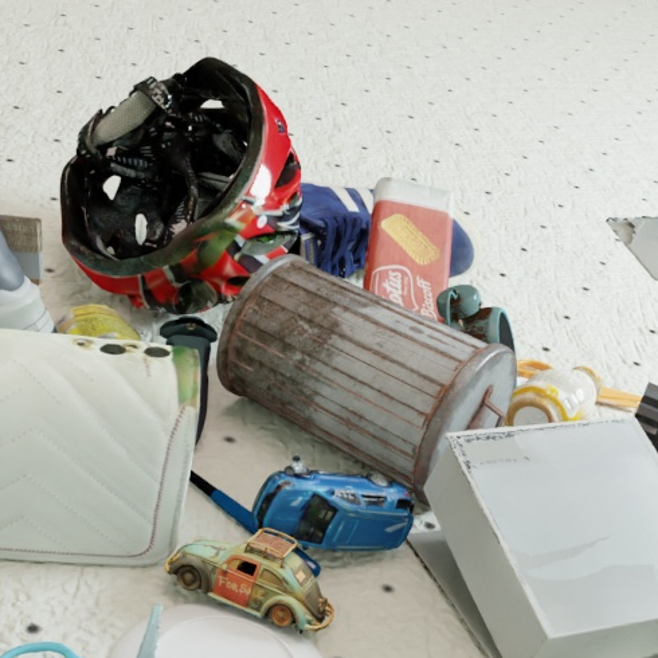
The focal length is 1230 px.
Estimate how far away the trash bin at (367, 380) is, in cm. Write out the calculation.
Edge pixels: (251, 275), (499, 424)
Physical span across the view ≈ 22.0 cm
Span in the image = √((499 − 251)² + (424 − 275)²) = 289 px
Depth = focal length × physical span ÷ span in the image = 1230 × 22.0 ÷ 289 = 93.6 cm
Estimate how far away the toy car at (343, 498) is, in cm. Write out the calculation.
Edge pixels: (257, 494), (410, 532)
Physical span across the view ≈ 10.7 cm
Span in the image = √((410 − 257)² + (532 − 494)²) = 158 px
Depth = focal length × physical span ÷ span in the image = 1230 × 10.7 ÷ 158 = 83.3 cm
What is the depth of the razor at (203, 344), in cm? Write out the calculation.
Edge pixels: (161, 324), (200, 437)
Physical span across the view ≈ 9.4 cm
Span in the image = √((200 − 161)² + (437 − 324)²) = 120 px
Depth = focal length × physical span ÷ span in the image = 1230 × 9.4 ÷ 120 = 96.3 cm
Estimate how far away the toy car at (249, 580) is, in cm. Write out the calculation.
Edge pixels: (172, 554), (334, 619)
Physical span across the view ≈ 11.1 cm
Span in the image = √((334 − 172)² + (619 − 554)²) = 175 px
Depth = focal length × physical span ÷ span in the image = 1230 × 11.1 ÷ 175 = 78.0 cm
